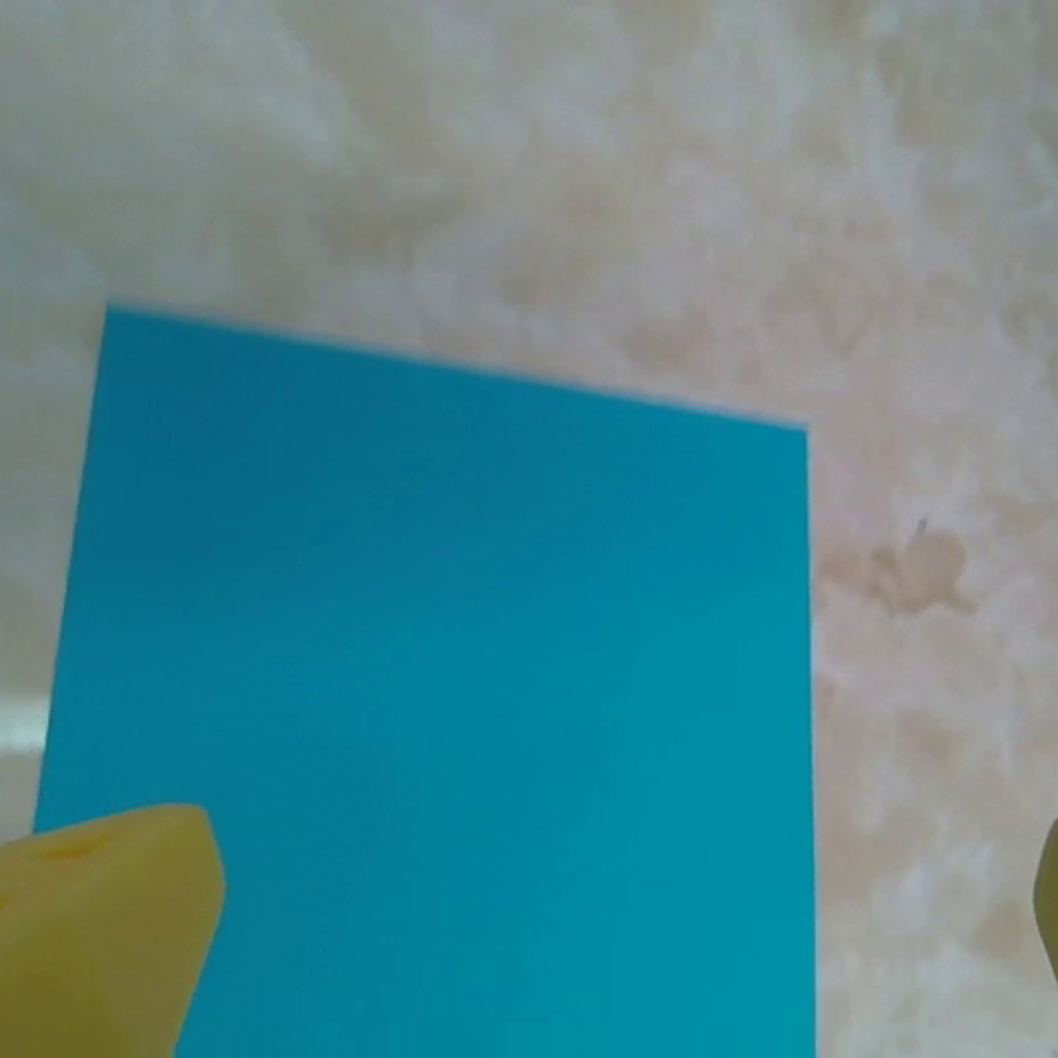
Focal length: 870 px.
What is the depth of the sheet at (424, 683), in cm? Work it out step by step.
Physical size: about 18.9 cm
Edges: (54, 683), (810, 683)
Apparent size = 810 - 54 = 756 px
Depth = focal length * physical size / apparent size = 870 * 18.9 / 756 = 21.8 cm
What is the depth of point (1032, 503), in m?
0.309
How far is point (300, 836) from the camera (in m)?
0.192
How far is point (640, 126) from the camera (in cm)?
26.1
